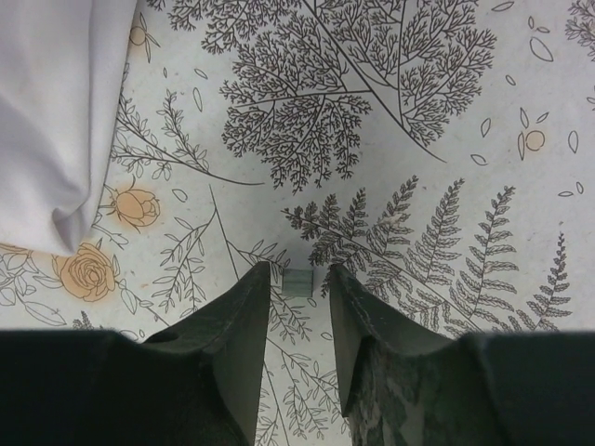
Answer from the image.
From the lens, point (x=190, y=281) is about 0.16 m away.
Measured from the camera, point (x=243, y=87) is 0.14 m away.
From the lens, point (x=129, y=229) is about 0.15 m away.
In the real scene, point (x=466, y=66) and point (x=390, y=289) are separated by 0.09 m, point to point.
